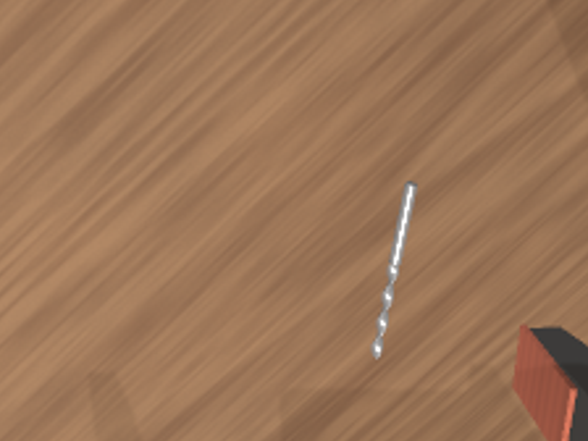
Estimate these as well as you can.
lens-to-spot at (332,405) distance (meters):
0.190
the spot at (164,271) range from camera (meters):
0.157
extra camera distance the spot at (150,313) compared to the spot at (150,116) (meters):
0.023
